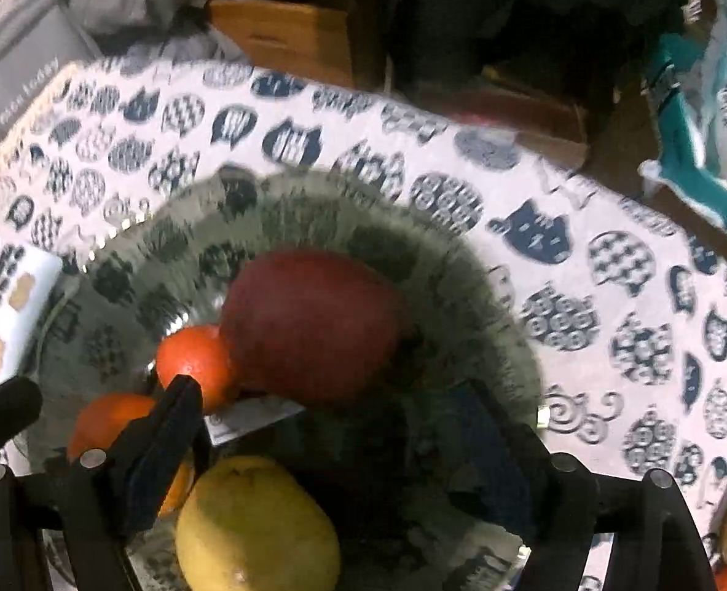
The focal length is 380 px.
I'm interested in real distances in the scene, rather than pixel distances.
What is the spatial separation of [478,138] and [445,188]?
4.0cm

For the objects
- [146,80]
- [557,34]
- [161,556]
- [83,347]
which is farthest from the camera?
[557,34]

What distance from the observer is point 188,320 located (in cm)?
20.4

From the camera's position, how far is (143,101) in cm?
24.3

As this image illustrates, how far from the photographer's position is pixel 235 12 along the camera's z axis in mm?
556

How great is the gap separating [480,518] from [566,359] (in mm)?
84

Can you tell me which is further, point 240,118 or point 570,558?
point 240,118

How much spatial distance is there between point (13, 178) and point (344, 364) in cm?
37.2

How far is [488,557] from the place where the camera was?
13.6 centimetres

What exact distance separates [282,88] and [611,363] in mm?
255

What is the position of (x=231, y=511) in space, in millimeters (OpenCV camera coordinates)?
(-44, 76, 111)

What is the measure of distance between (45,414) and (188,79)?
258 mm

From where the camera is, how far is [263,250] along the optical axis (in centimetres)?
21.0

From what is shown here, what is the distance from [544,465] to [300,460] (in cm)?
12.9

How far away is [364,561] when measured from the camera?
149mm

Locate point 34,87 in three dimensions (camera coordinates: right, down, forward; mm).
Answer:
(-368, -238, 258)

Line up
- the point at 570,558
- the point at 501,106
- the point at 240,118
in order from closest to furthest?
1. the point at 570,558
2. the point at 240,118
3. the point at 501,106

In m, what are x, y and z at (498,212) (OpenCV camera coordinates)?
(0.074, -0.044, 0.195)

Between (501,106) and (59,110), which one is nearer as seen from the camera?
(59,110)

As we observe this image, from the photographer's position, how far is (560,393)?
6.27 inches

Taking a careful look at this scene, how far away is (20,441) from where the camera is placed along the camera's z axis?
0.167 meters

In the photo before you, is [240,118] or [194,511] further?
[240,118]

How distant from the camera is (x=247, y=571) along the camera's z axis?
100 millimetres
